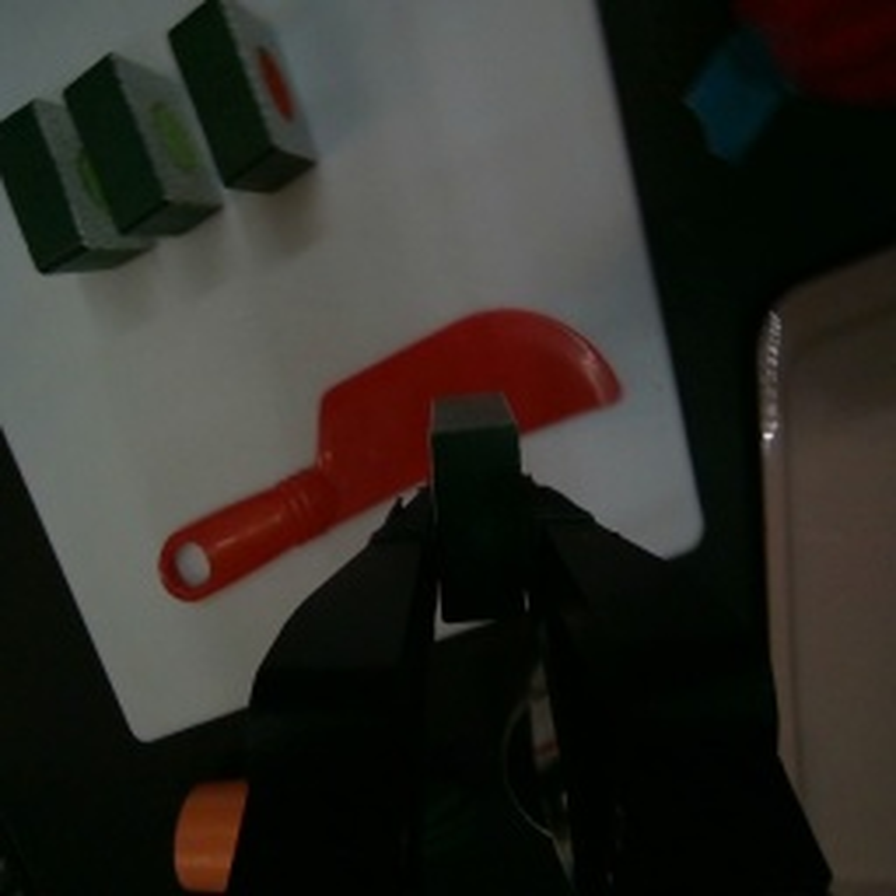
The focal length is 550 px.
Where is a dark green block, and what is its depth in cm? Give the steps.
Position in the image: (232, 64)
Endpoints: (196, 112), (285, 78)
Size in the image = sqrt((285 - 196)**2 + (112 - 78)**2) = 95 px
Physical size ~ 3.4 cm
Depth = focal length * physical size / size in the image = 550 * 3.4 / 95 = 19.7 cm
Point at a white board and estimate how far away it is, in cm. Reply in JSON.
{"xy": [474, 155], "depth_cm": 20.6}
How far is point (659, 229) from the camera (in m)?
0.20
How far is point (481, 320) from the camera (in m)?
0.22
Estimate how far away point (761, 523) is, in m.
0.22
